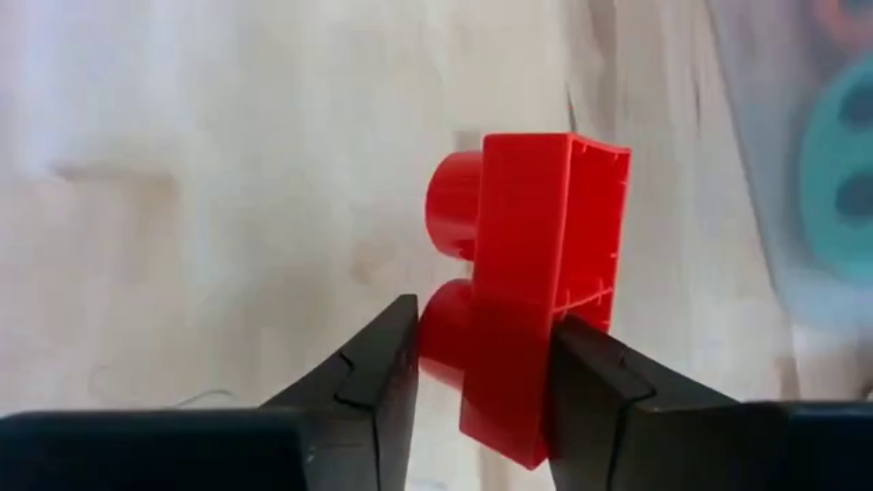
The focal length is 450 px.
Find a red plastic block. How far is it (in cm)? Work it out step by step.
Position in the image: (525, 197)
Endpoints: (495, 449), (533, 134)
Size in the image = √((533 - 495)² + (449 - 134)²) = 317 px
Physical size ≈ 6.3 cm
Distance = focal length · physical size / size in the image = 450 · 6.3 / 317 = 8.9 cm
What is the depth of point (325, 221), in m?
0.142
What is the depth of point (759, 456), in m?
0.038
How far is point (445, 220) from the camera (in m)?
0.101
